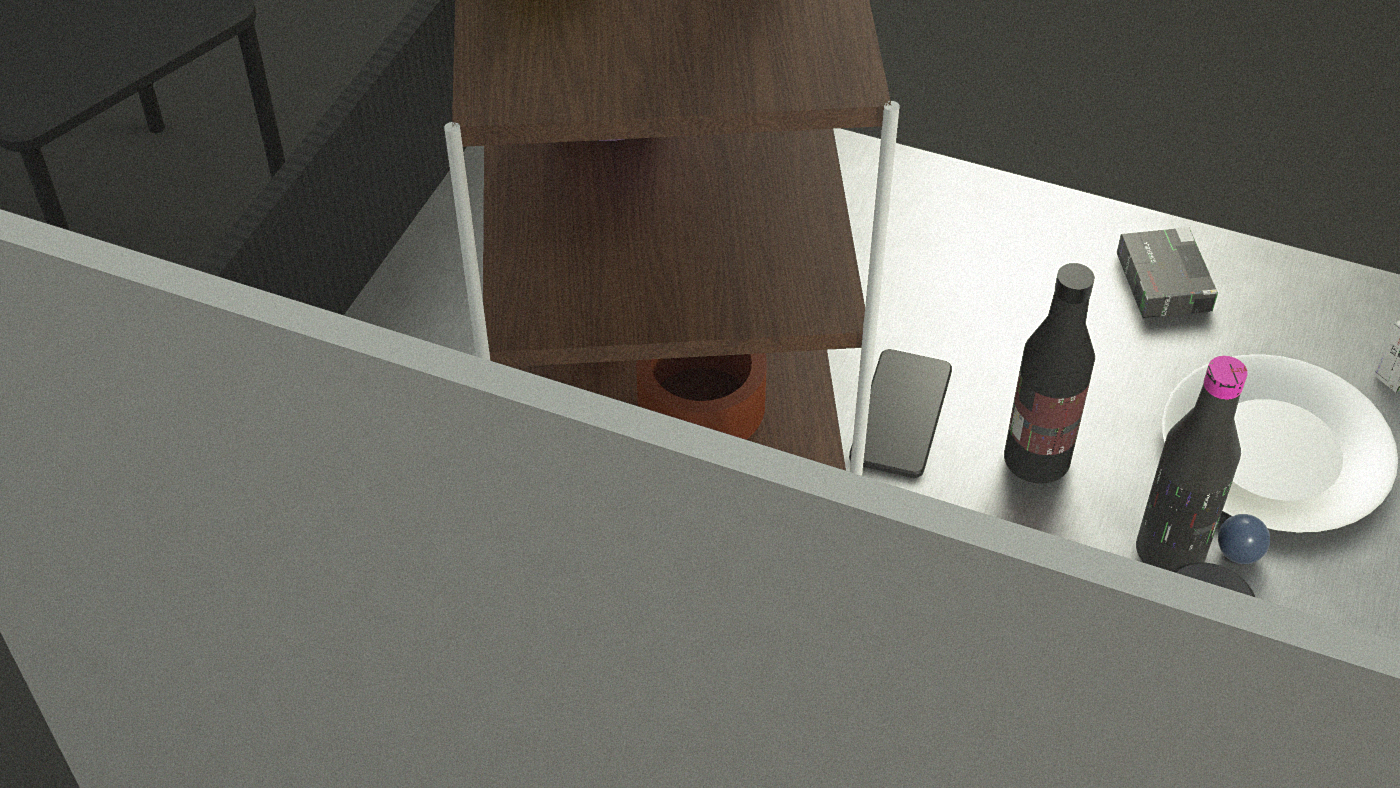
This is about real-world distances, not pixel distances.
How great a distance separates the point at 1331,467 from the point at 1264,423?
0.234ft

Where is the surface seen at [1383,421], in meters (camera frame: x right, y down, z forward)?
(0.615, 0.025, 1.675)

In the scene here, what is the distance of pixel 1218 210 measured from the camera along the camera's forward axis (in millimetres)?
3154

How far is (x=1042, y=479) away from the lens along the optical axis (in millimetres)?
1646

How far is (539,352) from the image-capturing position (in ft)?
3.994

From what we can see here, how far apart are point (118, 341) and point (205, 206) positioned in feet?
7.182

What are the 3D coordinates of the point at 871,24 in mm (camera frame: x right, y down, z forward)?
(104, -224, 1130)

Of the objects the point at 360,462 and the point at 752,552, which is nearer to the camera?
the point at 752,552

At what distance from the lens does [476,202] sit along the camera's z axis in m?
1.890

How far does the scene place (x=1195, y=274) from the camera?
1.782 meters

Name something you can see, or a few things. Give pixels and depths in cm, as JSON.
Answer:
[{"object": "box", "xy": [1166, 272], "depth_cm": 178.4}, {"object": "bottle", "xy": [1194, 473], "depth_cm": 148.1}]

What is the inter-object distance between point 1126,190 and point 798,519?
94.26 inches

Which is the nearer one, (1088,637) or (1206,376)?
(1088,637)

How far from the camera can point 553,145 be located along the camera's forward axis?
1.347m

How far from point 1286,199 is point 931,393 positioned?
1.693m

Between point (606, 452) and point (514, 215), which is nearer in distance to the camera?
point (606, 452)

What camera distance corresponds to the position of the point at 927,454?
1.663 metres

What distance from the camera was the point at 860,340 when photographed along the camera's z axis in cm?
123.1
